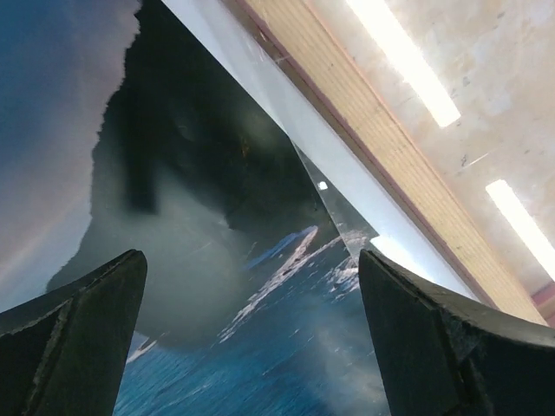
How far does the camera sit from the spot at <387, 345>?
12.0 cm

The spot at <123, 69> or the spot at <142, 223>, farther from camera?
the spot at <142, 223>

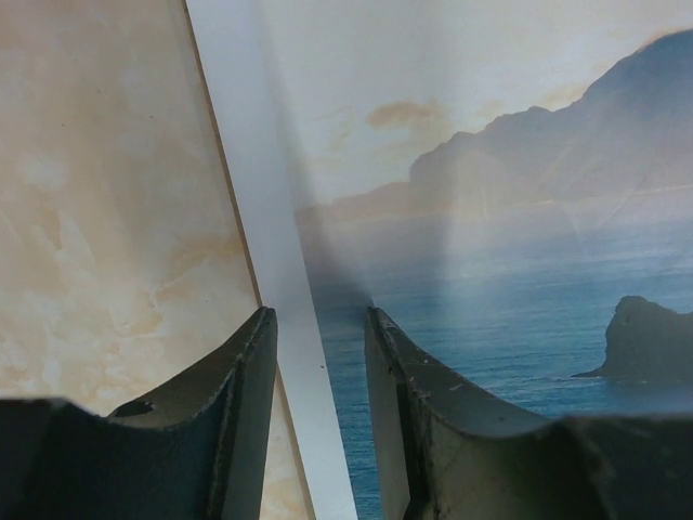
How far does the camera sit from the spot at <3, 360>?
17.6 cm

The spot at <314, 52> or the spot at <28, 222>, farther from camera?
the spot at <28, 222>

